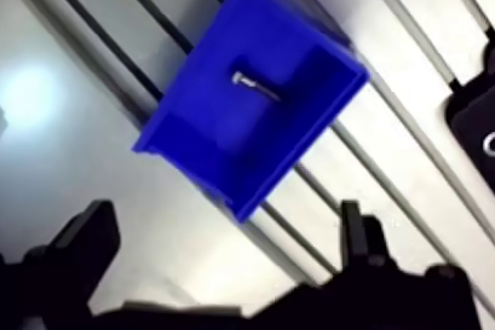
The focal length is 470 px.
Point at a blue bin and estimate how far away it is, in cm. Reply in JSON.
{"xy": [230, 134], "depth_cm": 39.6}
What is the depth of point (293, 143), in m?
0.333
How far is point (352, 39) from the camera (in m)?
0.355
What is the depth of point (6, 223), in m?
0.449
